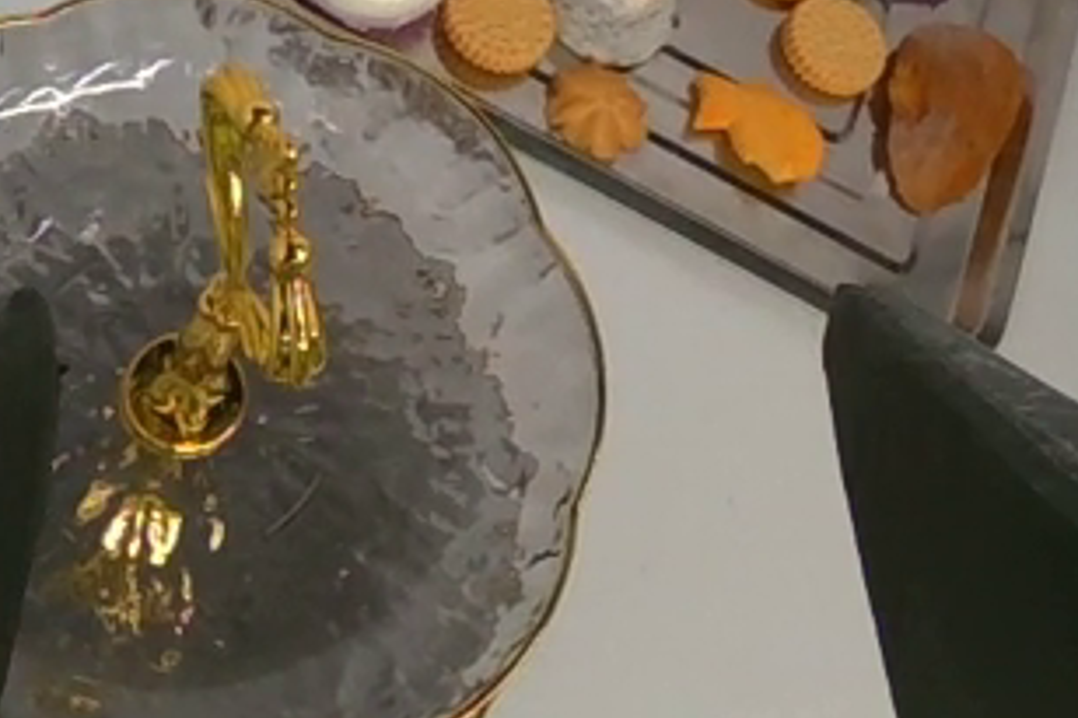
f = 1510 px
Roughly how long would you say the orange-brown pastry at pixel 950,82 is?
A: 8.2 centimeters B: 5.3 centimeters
A
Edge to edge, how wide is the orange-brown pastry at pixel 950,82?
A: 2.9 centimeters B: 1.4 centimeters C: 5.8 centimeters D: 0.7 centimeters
C
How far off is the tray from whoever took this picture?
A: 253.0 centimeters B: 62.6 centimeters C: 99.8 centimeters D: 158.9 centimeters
B
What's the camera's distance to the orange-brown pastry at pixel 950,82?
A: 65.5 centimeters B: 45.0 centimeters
A
